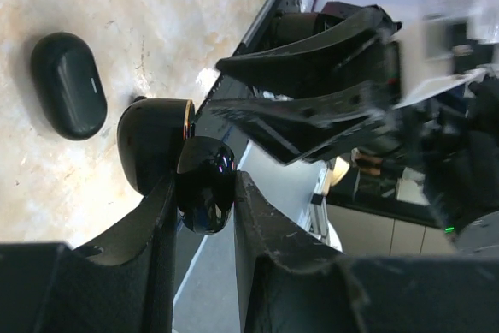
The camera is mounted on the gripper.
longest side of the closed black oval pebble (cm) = 6.4
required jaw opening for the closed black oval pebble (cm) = 3.5
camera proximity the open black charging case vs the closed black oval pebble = open black charging case
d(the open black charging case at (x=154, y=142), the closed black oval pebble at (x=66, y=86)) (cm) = 9.8
